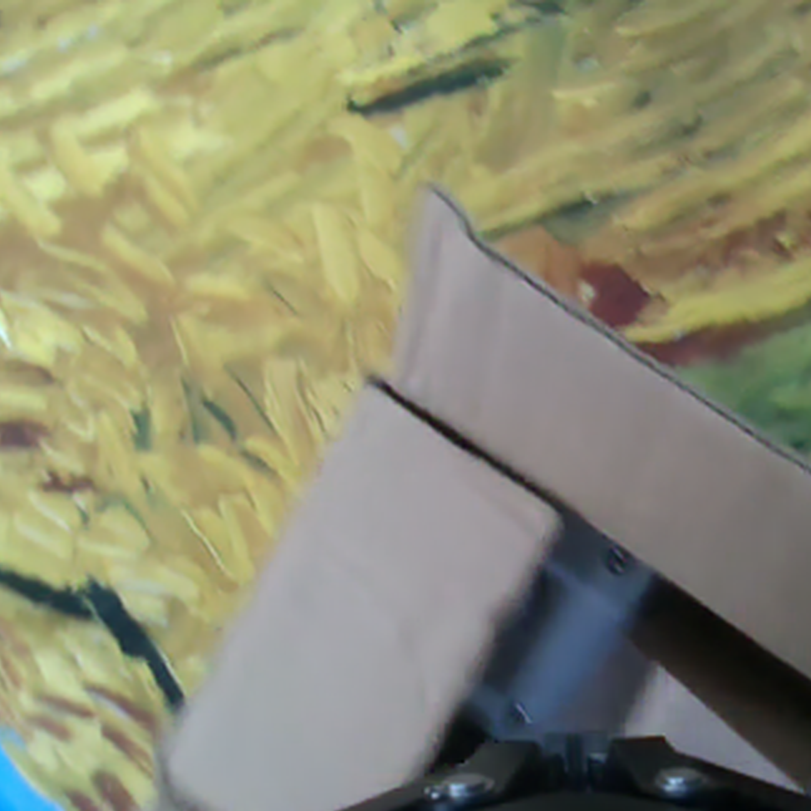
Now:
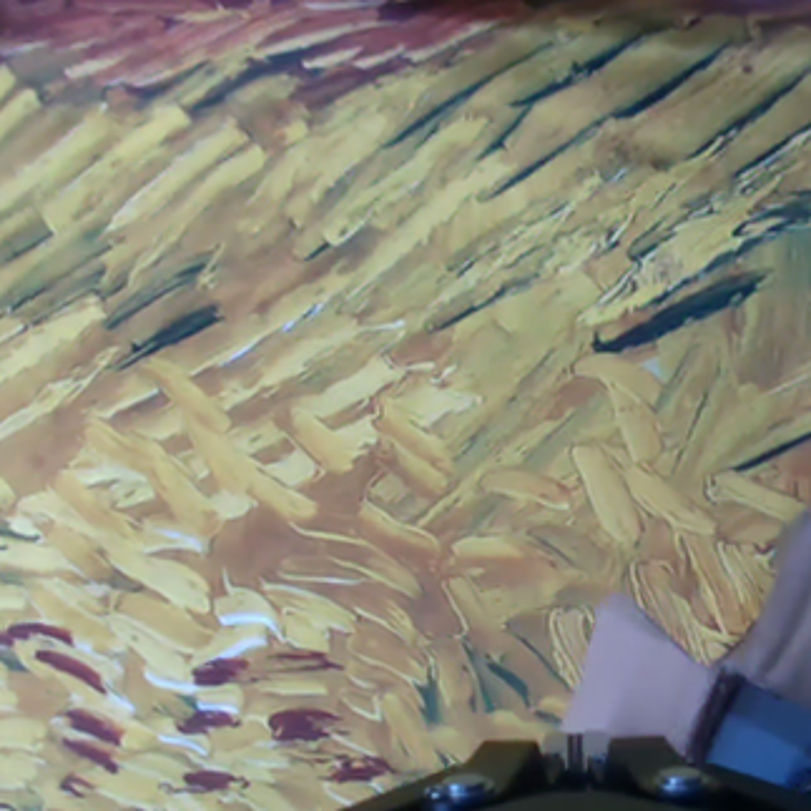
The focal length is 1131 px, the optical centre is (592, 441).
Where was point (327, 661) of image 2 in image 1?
[50, 376]
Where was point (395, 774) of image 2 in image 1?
[96, 494]
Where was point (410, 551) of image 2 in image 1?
[145, 280]
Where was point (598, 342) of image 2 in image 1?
[351, 104]
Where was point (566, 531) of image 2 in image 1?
[294, 281]
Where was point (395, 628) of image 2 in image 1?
[118, 353]
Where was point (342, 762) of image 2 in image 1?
[50, 473]
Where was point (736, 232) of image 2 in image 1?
[494, 16]
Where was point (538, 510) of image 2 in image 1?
[272, 258]
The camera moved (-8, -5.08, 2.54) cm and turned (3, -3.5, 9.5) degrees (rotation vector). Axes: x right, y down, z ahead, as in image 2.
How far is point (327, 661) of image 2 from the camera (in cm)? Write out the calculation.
In image 1: (50, 376)
Lens distortion: small
With the camera's turn undone = (50, 376) rotated by (-3, 3.5, -9.5) degrees = (134, 518)
Disparity in x = 134 - 327 = -193 px
Pixels from centre = 134 - 592 = -458 px
Depth = (focal length * move right - pixels from centre * move ahead) / disparity = (1131 * (-8) - (-458) * 2.54) / (-193) = (-9048 - (-1163.32)) / (-193) = -7884.68 / (-193) = 40.9 cm
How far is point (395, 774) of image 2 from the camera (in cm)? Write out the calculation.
In image 1: (96, 494)
Lens distortion: small
With the camera's turn undone = (96, 494) rotated by (-3, 3.5, -9.5) degrees = (193, 625)
Disparity in x = 193 - 395 = -202 px
Pixels from centre = 193 - 592 = -399 px
Depth = (focal length * move right - pixels from centre * move ahead) / disparity = (1131 * (-8) - (-399) * 2.54) / (-202) = (-9048 - (-1013.46)) / (-202) = -8034.54 / (-202) = 39.8 cm
